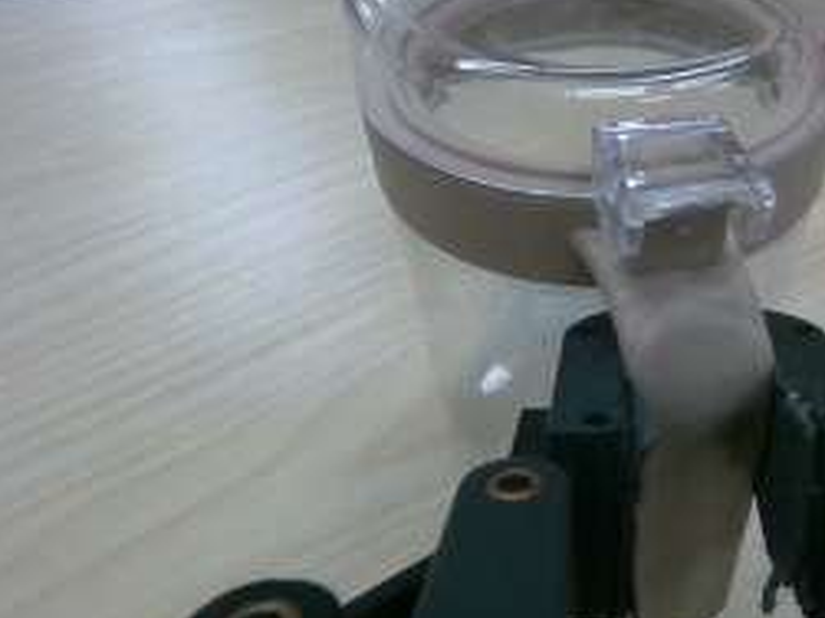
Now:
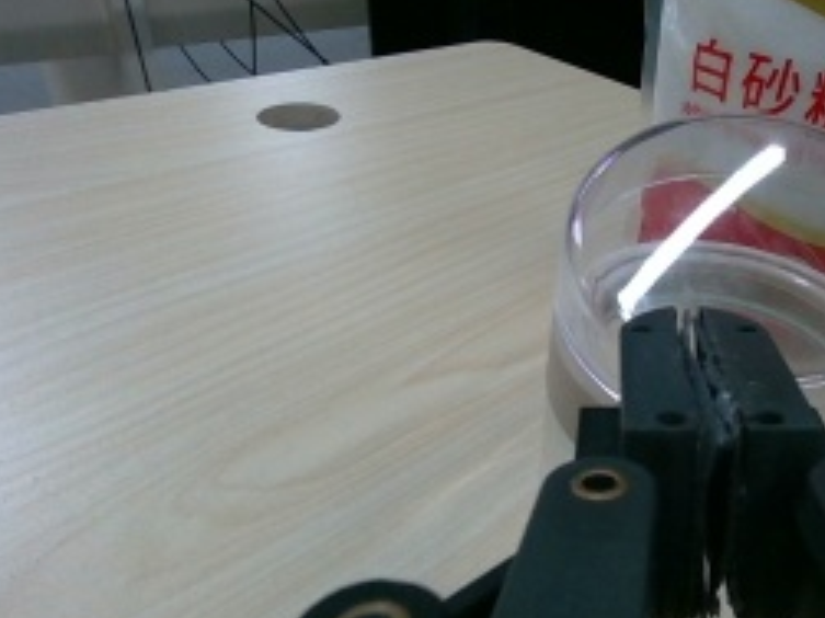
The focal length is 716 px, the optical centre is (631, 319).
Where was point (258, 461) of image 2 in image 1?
hidden
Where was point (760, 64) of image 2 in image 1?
out of view
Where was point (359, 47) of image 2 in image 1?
out of view
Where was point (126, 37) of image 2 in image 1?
out of view
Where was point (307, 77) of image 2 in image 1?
out of view
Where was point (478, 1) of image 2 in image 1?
out of view
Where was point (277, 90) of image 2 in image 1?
out of view
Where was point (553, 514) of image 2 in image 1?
on the gripper
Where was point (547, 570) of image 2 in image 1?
on the gripper
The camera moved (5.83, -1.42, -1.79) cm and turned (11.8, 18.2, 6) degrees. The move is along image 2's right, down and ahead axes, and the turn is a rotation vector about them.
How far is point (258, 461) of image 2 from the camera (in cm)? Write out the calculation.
Same point in image 1: hidden, so can't triangulate
Depth by eye: about 22.6 cm
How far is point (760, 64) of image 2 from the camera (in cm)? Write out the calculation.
Same point in image 1: out of view, so can't triangulate
Depth by eye: about 25.3 cm
